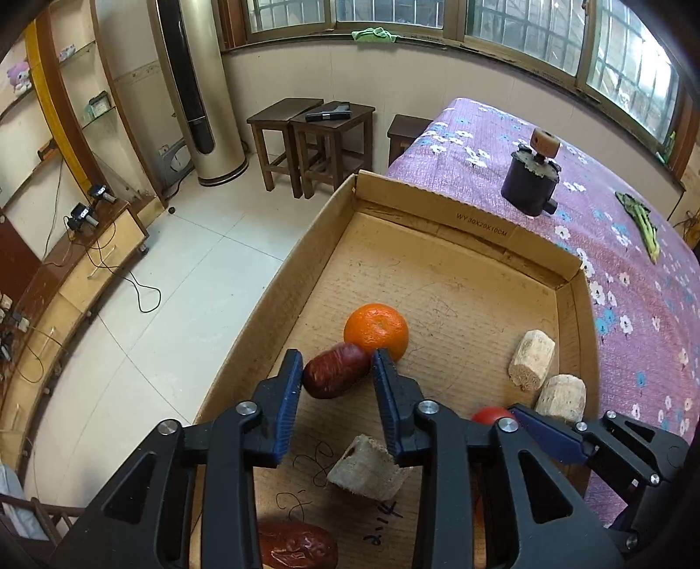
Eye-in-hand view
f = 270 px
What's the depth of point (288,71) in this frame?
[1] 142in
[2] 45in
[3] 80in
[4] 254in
2
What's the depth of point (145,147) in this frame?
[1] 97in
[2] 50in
2
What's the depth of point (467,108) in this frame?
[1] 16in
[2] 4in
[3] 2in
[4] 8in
1
